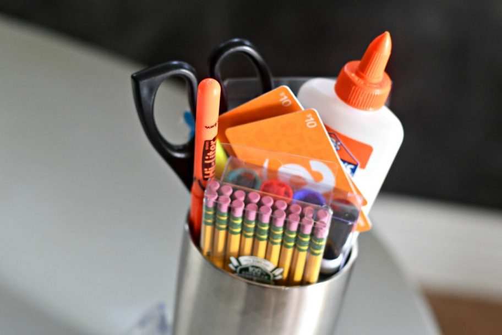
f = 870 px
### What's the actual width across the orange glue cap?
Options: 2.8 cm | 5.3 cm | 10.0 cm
2.8 cm

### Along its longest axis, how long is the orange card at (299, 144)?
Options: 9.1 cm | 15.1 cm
9.1 cm

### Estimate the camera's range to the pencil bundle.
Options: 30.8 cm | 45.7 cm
45.7 cm

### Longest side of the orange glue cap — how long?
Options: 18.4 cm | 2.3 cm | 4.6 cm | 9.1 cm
4.6 cm

